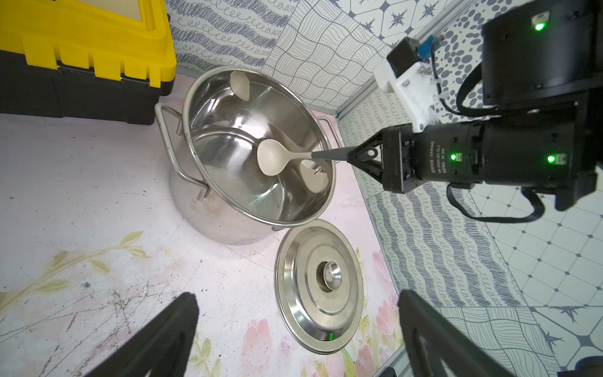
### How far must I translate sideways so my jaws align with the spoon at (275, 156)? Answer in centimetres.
Around 4.8 cm to the left.

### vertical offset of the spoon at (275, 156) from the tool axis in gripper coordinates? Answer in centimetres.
Go 7.0 cm down.

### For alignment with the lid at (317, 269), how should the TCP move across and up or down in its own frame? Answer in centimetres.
Shift 4.5 cm to the right and 29.2 cm down.

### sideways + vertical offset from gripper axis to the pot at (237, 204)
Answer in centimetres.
The in-plane displacement from the gripper axis to the pot at (237, 204) amounts to 7.1 cm to the left and 4.7 cm down.

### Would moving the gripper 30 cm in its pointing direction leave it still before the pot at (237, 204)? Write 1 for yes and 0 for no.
0

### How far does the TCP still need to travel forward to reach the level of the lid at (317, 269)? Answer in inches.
Approx. 11.2 in.

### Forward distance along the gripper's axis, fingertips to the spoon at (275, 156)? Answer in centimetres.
37.5 cm more.

